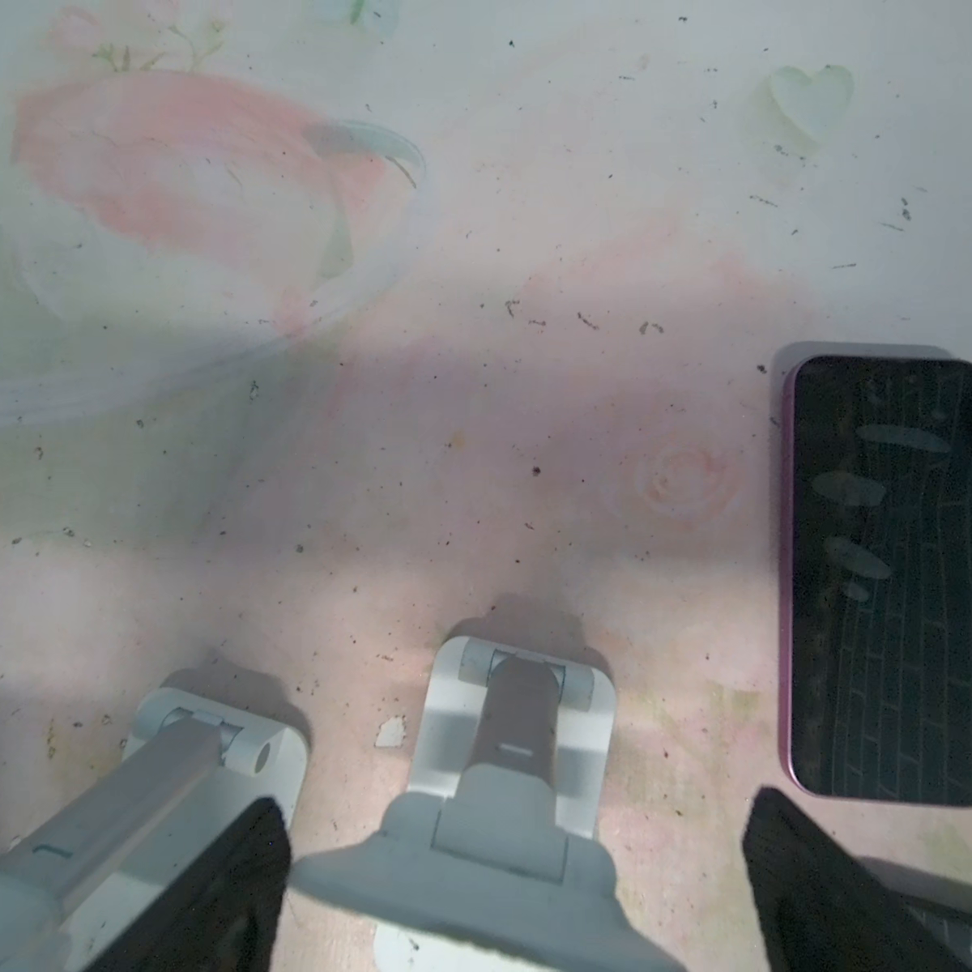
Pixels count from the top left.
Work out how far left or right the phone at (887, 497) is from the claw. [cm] Estimate: 13.8 cm to the right.
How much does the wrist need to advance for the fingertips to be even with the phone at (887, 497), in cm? About 11.5 cm.
